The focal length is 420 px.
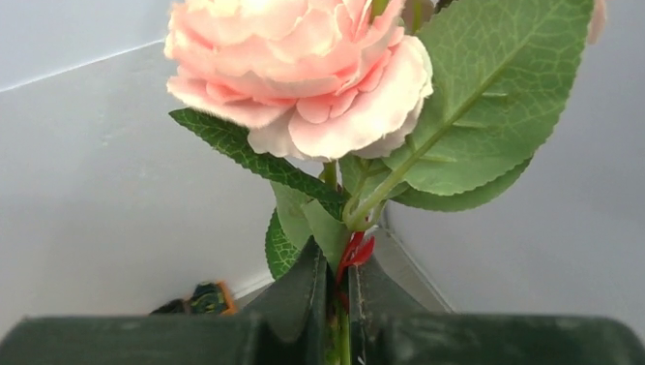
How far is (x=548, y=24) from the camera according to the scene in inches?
3.38

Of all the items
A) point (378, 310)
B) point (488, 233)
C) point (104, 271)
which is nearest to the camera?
point (378, 310)

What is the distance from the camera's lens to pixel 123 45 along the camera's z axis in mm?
614

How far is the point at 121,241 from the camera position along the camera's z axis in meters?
0.80

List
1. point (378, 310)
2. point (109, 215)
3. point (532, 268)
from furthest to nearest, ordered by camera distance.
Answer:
point (109, 215)
point (532, 268)
point (378, 310)

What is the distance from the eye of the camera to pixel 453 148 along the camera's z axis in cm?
9.6

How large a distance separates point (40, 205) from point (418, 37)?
0.78 meters

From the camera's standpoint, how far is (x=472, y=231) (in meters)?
0.68

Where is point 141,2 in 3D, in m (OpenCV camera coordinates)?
(-0.247, -0.246, 0.590)

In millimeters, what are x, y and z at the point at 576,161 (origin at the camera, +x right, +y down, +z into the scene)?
(264, -22, 418)

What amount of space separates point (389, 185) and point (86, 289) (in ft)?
2.94

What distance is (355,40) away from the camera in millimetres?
86

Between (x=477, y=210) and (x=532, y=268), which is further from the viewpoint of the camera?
(x=477, y=210)

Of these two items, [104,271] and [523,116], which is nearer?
[523,116]

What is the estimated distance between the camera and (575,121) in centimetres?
40.3

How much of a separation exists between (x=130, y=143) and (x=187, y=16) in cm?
67.0

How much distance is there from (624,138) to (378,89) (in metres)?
0.38

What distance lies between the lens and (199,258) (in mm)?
902

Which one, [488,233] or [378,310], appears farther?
[488,233]

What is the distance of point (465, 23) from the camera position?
0.302ft

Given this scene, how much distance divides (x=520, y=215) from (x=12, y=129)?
726 millimetres

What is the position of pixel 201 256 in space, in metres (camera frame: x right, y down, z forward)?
(-0.255, 0.157, 0.899)
